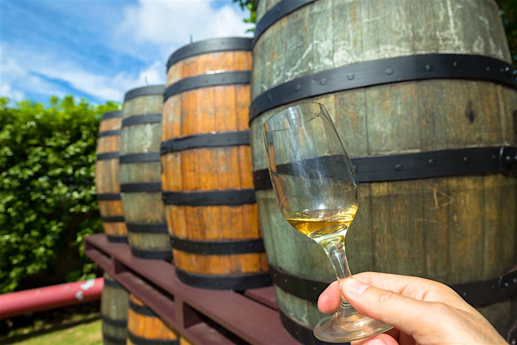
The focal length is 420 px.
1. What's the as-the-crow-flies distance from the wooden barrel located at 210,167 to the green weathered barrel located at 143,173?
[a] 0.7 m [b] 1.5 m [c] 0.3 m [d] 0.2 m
a
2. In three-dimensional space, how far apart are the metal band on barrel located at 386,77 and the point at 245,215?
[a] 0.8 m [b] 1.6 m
a
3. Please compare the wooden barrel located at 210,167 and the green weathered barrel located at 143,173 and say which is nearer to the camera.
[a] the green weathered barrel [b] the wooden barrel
b
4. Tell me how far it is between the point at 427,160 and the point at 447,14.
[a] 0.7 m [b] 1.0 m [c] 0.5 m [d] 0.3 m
d
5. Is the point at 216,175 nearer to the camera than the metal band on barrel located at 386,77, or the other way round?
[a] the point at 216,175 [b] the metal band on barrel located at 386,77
b
